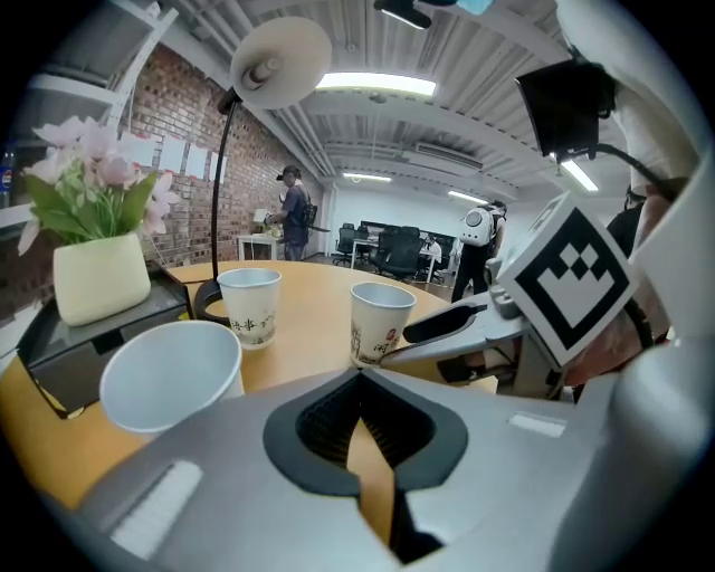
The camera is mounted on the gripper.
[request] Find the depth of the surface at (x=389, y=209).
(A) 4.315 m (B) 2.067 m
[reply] A
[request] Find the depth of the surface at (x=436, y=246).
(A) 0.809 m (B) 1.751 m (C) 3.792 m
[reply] C
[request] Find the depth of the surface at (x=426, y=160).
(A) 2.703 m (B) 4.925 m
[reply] A
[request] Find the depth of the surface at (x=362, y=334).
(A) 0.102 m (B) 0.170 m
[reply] B
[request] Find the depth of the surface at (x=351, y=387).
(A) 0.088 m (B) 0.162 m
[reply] A
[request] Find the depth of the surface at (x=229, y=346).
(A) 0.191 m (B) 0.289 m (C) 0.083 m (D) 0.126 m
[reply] C
